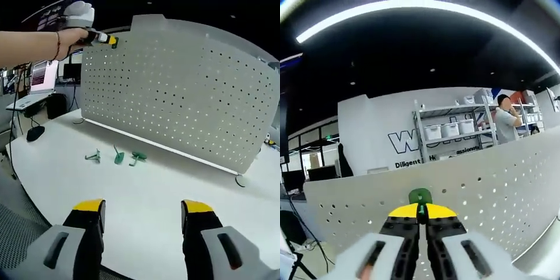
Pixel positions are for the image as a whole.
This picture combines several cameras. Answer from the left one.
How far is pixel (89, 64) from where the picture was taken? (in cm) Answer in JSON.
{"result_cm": 39.5}

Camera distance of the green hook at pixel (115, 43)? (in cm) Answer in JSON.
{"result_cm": 29.8}

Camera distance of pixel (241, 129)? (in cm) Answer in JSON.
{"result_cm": 26.7}

